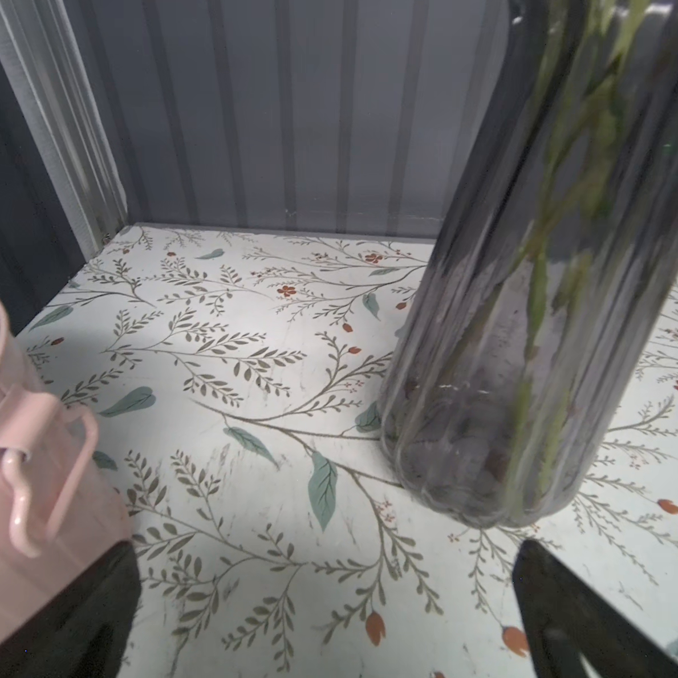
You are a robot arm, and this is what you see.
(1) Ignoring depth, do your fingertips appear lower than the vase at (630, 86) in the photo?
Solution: Yes.
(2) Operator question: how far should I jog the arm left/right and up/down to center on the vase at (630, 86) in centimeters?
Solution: It needs 6.7 cm right and 9.7 cm up.
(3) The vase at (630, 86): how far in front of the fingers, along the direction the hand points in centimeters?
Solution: Still 3.6 cm.
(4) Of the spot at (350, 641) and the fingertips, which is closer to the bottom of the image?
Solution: The spot at (350, 641) is nearer the bottom of the image than the fingertips.
